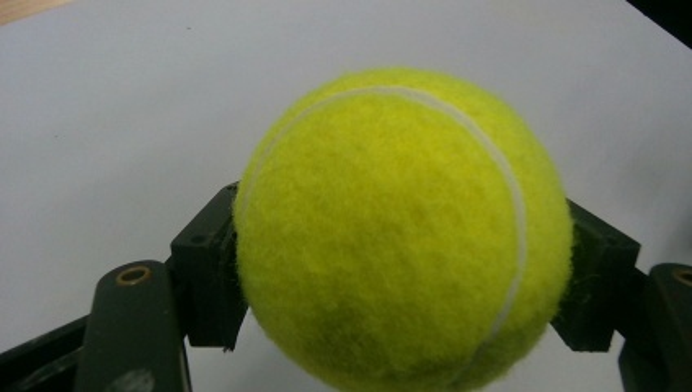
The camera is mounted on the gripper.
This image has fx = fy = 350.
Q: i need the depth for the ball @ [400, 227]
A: Around 5.8 cm.
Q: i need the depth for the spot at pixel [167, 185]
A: Around 18.4 cm.
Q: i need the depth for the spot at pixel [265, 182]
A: Around 6.6 cm.
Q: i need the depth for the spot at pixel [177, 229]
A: Around 17.6 cm.
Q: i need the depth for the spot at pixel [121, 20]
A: Around 21.8 cm.
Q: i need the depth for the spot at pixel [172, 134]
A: Around 19.5 cm.
